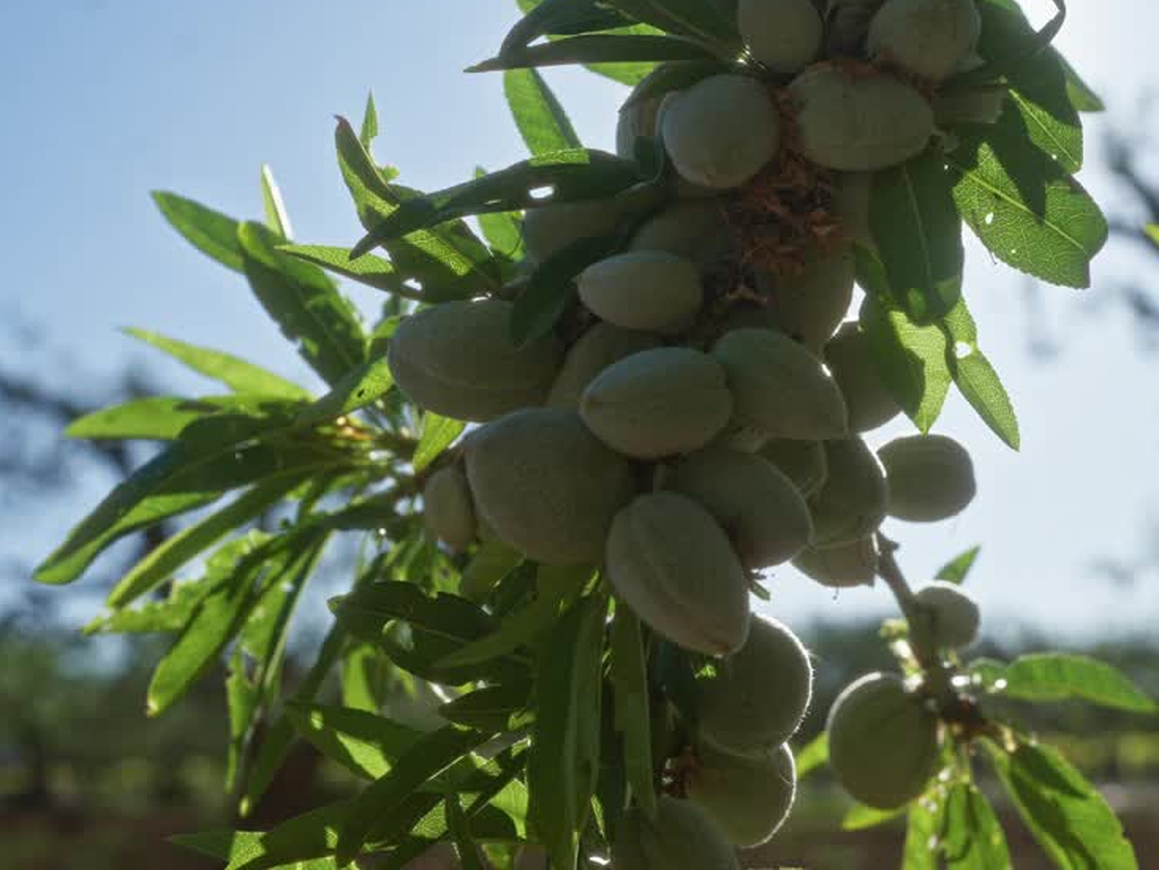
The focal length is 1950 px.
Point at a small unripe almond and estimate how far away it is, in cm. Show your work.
Pixel: (470, 363)
Edges: (386, 348), (552, 372)
Apparent size = sqrt((552 - 386)^2 + (372 - 348)^2) = 168 px
True size ≈ 3.1 cm
Depth = focal length * true size / apparent size = 1950 * 3.1 / 168 = 36.0 cm
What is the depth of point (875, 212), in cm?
37.8
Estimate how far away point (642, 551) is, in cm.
32.3
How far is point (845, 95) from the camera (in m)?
0.361
